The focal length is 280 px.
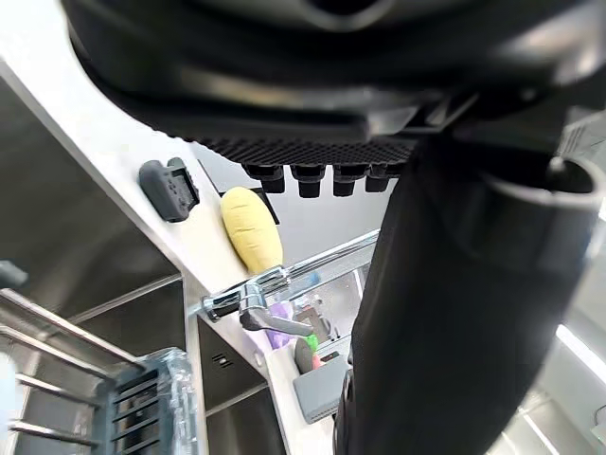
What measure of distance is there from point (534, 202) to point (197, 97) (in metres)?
0.06

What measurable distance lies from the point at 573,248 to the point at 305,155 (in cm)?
5.8

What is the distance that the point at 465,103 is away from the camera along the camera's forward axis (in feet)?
0.14

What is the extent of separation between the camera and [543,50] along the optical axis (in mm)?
37

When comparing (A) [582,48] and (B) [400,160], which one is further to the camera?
(B) [400,160]

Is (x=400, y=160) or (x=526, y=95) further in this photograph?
(x=400, y=160)

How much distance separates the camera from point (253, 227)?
2.557 ft

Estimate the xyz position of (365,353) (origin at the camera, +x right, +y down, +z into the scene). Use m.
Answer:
(0.012, 0.027, 0.069)

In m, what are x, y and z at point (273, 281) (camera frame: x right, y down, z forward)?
(-0.068, 0.064, 0.453)

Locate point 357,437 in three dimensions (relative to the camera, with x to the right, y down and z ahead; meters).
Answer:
(0.012, 0.054, 0.077)

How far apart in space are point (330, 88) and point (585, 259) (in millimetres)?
46

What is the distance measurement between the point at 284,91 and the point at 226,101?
10 millimetres

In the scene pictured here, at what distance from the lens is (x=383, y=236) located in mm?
71

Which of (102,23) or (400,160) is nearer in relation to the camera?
(102,23)

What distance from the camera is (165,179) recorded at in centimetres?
41.0

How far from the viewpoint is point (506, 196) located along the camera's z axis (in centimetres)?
4.2

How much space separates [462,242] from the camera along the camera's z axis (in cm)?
4.6

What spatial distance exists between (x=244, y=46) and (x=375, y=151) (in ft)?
0.11

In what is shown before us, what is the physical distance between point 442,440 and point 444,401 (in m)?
0.01

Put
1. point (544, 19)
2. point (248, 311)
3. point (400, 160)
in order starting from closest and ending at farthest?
1. point (544, 19)
2. point (400, 160)
3. point (248, 311)

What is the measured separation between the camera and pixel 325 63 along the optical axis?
1.62 inches

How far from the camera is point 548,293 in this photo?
0.144 feet

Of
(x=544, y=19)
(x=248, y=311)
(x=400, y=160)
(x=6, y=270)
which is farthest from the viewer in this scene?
(x=248, y=311)
